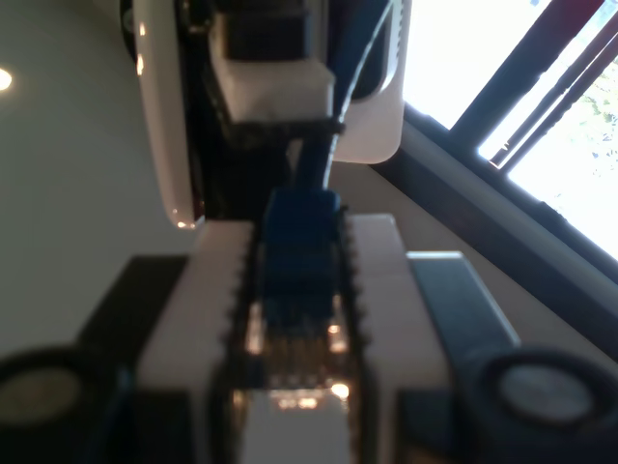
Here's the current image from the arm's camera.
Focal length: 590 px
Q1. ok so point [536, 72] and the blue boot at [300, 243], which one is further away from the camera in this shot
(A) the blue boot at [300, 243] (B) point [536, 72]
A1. B

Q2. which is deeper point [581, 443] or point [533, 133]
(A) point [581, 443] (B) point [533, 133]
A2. B

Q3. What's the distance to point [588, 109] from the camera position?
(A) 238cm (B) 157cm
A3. A

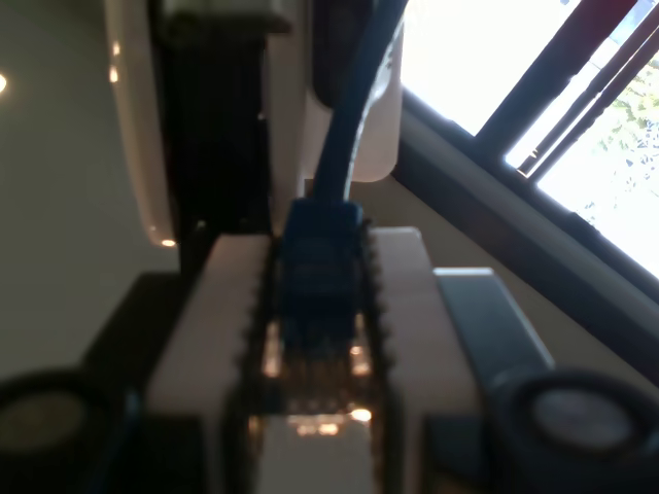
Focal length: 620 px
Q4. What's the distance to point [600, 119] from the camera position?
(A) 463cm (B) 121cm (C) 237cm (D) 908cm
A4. C

